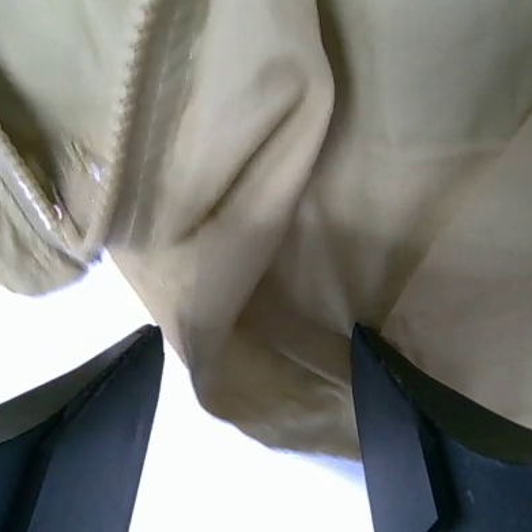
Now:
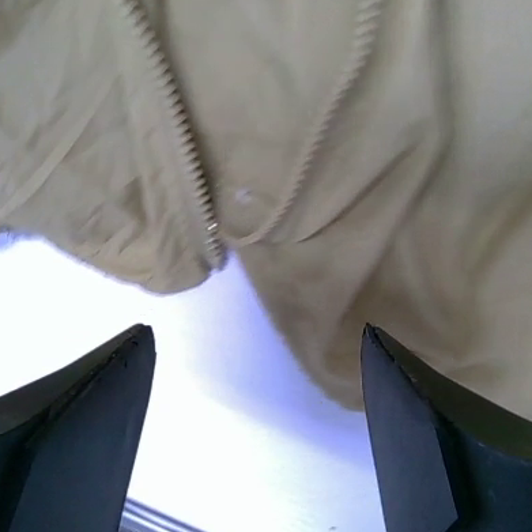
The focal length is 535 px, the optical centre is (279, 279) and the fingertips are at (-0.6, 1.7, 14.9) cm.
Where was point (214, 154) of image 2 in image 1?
[44, 120]
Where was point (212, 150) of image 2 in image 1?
[41, 114]
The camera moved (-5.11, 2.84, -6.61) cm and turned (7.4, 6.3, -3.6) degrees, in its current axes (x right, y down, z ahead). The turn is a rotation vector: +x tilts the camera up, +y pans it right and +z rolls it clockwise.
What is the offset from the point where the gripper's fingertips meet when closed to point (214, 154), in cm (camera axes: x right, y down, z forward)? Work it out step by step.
Match in image 1: (44, 120)
Lens distortion: small
Corrected for the turn = (44, 120) rotated by (-7.4, -6.3, 3.6) degrees = (-12, 170)
Shift in x = -12 - 214 = -226 px
Pixels from centre = -12 - 279 = -291 px
Depth = (focal length · move right - pixels from centre · move ahead) / shift = (535 · (-5.11) - (-291) · (-6.61)) / (-226) = (-2733.85 - 1923.51) / (-226) = -4657.36 / (-226) = 20.6 cm
Right of the camera = (x - centre x) · depth / focal length = (214 - 279) · 20.6 / 535 = -2.5 cm
Down from the camera = (y - centre y) · depth / focal length = (154 - 279) · 20.6 / 535 = -4.8 cm
Offset = (right, down, depth) - fingertips = (-2.5, -4.8, 20.6) - (-0.6, 1.7, 14.9) = (-1.9, -6.5, 5.7) cm
Would the fingertips close on that exact spot? no
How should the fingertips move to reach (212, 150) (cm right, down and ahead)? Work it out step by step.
Match in image 1: (41, 114)
Lens distortion: small
Corrected for the turn = (41, 114) rotated by (-7.4, -6.3, 3.6) degrees = (-15, 164)
Shift in x = -15 - 212 = -227 px
Pixels from centre = -15 - 279 = -294 px
Depth = (focal length · move right - pixels from centre · move ahead) / shift = (535 · (-5.11) - (-294) · (-6.61)) / (-227) = (-2733.85 - 1943.34) / (-227) = -4677.19 / (-227) = 20.6 cm
Right of the camera = (x - centre x) · depth / focal length = (212 - 279) · 20.6 / 535 = -2.6 cm
Down from the camera = (y - centre y) · depth / focal length = (150 - 279) · 20.6 / 535 = -5.0 cm
Offset = (right, down, depth) - fingertips = (-2.6, -5.0, 20.6) - (-0.6, 1.7, 14.9) = (-2.0, -6.7, 5.7) cm
Would the fingertips close on that exact spot? no
